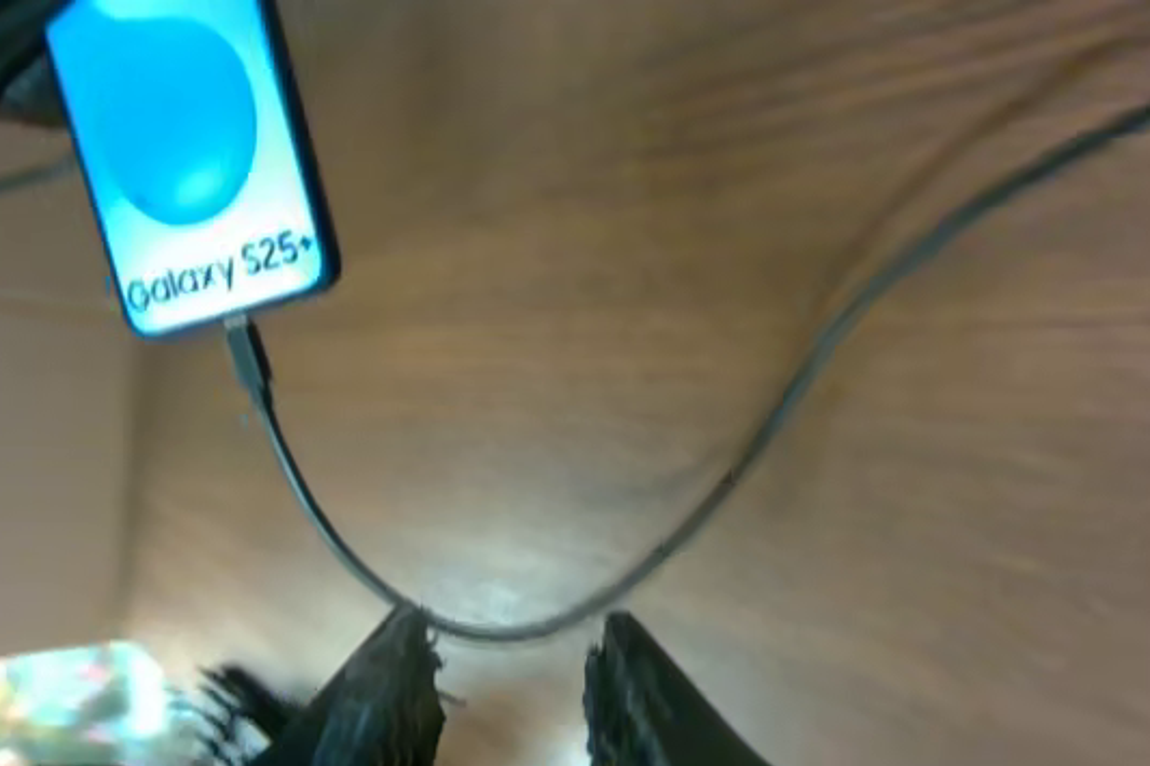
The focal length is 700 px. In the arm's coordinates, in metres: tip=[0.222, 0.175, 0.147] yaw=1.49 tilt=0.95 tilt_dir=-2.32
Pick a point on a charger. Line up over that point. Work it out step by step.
Charger: pixel (769, 428)
Where the gripper would land: (923, 545)
Offset right in the picture ≈ -0.047 m
Offset up in the picture ≈ 0.035 m
Picture right, in the arm's axes = (cos(yaw), sin(yaw)) = (cos(1.49), sin(1.49)) = (0.081, 0.997)
Picture up, in the arm's axes = (-sin(yaw), cos(yaw)) = (-0.997, 0.081)
Move = offset right × picture right + offset up × picture up = -0.047 × (0.081, 0.997) + 0.035 × (-0.997, 0.081) = (-0.039, -0.044) m
Goal = tip + move = (0.222, 0.175) + (-0.039, -0.044) = (0.183, 0.131) m
Length of the move = √((-0.039)² + (-0.044)²) = 0.059 m
Lined up to begin with (within 0.02 m)? 0.059 ≥ 0.02, so no
